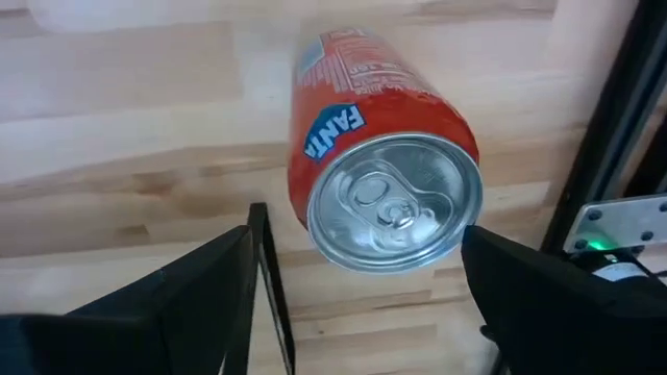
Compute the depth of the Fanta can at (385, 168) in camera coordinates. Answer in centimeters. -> 11.2 centimeters
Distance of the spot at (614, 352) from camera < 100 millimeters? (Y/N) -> Y
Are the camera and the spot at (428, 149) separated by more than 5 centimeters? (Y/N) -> Y
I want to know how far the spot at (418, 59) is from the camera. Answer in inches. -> 8.2 inches
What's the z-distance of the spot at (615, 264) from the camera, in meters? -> 0.266 meters
